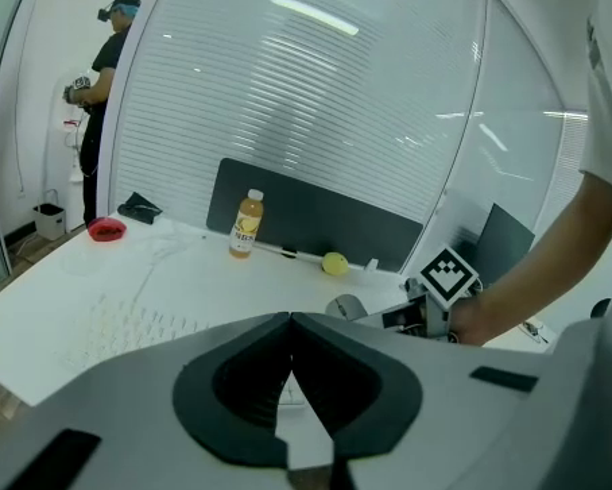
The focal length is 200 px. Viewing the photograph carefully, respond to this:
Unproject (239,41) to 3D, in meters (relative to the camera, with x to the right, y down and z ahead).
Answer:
(-0.181, -0.559, 0.379)

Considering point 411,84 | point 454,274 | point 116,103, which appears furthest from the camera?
point 411,84

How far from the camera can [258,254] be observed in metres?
0.621

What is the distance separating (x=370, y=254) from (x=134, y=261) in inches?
29.34

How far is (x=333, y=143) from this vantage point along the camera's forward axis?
0.573 m

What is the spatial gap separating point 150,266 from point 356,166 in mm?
645

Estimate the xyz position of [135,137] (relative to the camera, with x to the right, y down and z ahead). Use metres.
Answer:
(-0.514, -0.308, 0.440)

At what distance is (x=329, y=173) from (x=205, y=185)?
1.277ft

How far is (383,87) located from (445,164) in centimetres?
39.6

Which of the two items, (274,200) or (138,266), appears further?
(274,200)

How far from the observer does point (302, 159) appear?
1.899ft

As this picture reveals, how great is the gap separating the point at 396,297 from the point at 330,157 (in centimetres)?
52.8

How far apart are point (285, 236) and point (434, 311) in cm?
50.5

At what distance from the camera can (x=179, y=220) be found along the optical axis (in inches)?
23.22

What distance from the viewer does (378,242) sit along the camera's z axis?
0.754m

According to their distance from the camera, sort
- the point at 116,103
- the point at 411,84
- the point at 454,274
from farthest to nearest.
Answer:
1. the point at 411,84
2. the point at 116,103
3. the point at 454,274

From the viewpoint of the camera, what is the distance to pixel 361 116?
0.549m

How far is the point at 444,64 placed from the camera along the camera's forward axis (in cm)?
49.7

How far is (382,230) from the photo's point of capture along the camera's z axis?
73.3cm

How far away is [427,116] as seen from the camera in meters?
0.584

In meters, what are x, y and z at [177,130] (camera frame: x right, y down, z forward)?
(-0.373, -0.322, 0.463)

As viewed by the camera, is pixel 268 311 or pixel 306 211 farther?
pixel 306 211

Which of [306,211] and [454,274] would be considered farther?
[306,211]
